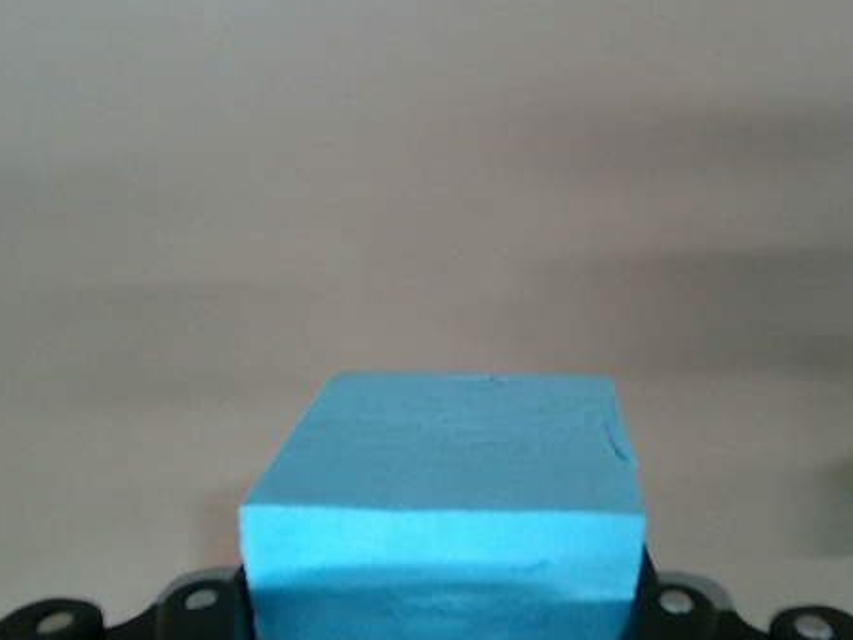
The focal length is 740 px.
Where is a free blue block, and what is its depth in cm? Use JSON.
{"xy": [442, 530], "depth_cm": 11.2}
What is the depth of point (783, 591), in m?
0.455
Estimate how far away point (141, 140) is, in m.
0.376
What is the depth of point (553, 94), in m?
0.355
